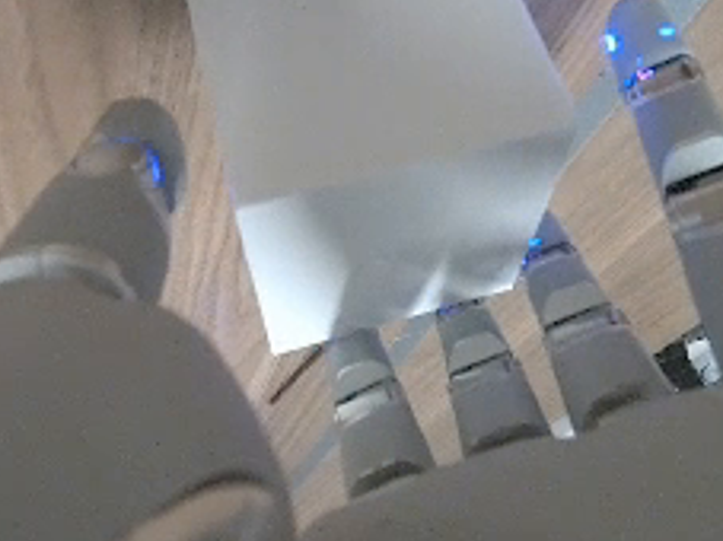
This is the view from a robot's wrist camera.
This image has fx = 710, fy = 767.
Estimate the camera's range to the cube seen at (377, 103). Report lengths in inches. approximately 5 in
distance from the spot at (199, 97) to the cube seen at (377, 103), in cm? approximately 7 cm
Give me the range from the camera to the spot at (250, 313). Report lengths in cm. approximately 31 cm
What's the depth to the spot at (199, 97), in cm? approximately 19 cm
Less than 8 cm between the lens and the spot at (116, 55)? no
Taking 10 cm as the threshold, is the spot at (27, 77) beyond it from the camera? yes
